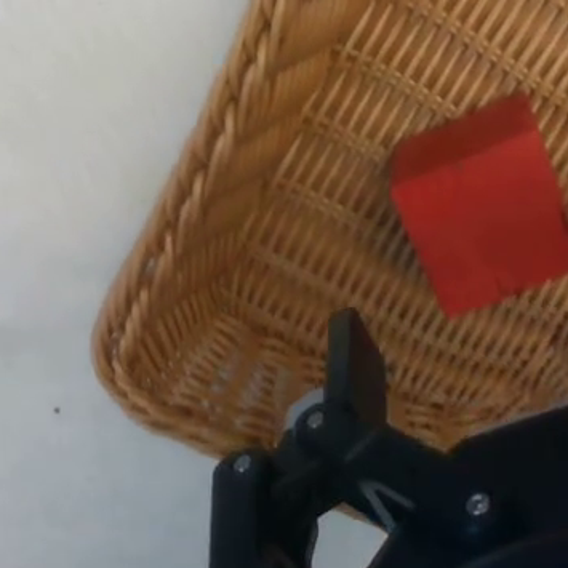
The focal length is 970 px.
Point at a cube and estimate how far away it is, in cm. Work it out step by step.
Position in the image: (484, 202)
Endpoints: (408, 236), (557, 177)
Apparent span = √((557 − 408)² + (236 − 177)²) = 160 px
Actual span ≈ 4.9 cm
Distance = focal length × actual span ÷ apparent span = 970 × 4.9 ÷ 160 = 29.7 cm
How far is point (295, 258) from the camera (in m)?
0.372
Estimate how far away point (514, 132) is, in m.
0.298
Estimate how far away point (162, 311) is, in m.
0.347
